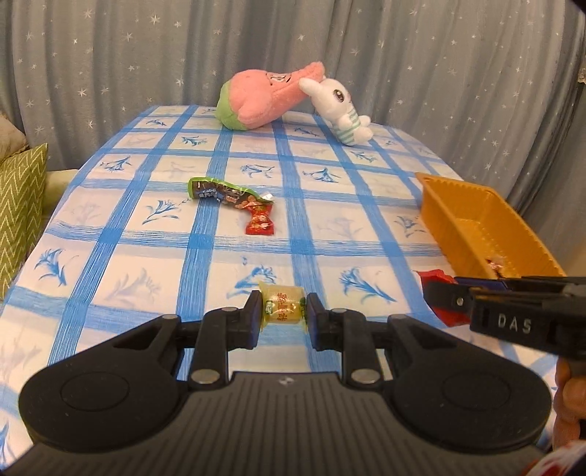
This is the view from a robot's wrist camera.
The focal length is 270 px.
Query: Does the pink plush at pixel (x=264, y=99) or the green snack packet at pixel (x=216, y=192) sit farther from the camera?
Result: pink plush
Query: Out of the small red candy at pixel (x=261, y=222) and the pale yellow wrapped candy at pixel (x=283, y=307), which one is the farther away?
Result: small red candy
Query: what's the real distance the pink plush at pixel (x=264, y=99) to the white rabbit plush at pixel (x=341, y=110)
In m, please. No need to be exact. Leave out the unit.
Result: 0.16
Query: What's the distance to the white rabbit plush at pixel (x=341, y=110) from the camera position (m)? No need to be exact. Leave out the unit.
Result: 0.51
